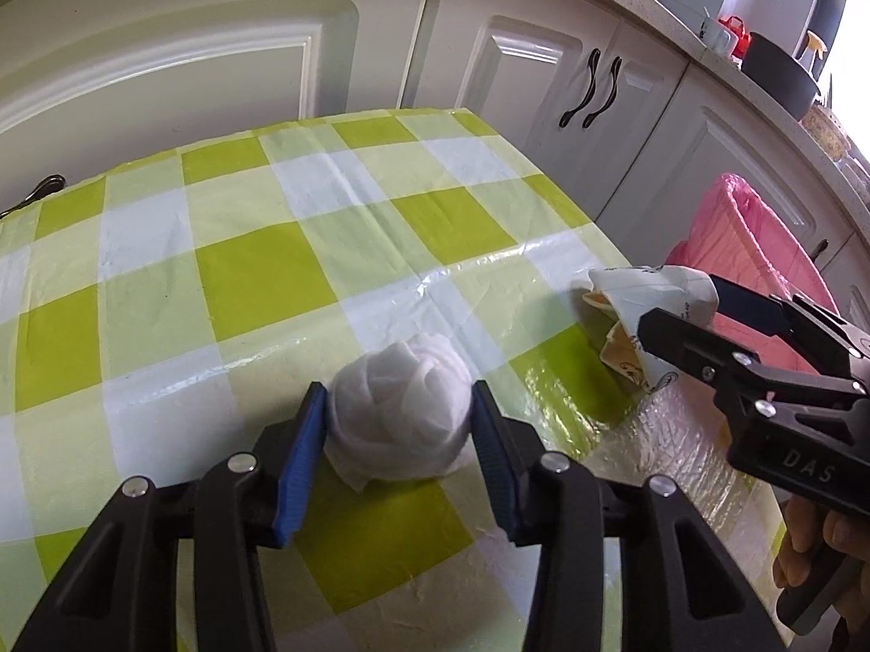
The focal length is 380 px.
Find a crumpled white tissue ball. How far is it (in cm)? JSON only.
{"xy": [398, 408], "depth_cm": 10.1}
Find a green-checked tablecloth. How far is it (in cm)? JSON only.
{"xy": [255, 271], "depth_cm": 16.5}
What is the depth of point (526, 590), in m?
0.10
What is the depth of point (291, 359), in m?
0.14
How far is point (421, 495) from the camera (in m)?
0.12
